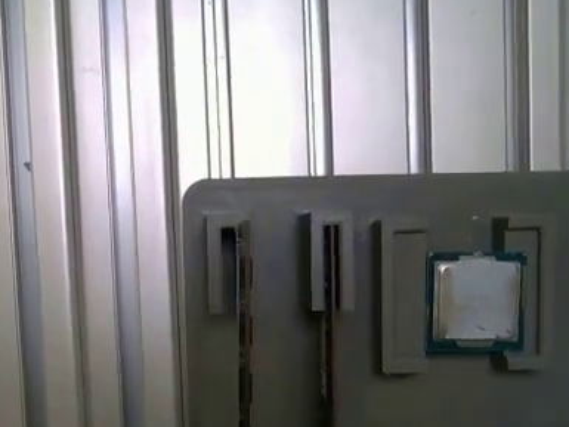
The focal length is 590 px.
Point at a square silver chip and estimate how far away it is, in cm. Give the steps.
Location: (478, 287)
Opposite edges: (477, 254), (477, 344)
Size in the image = 344 - 254 = 90 px
Actual size ≈ 3.3 cm
Depth = focal length · actual size / size in the image = 590 · 3.3 / 90 = 21.6 cm
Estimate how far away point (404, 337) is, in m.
0.214
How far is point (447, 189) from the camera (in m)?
0.220
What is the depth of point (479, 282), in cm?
21.1
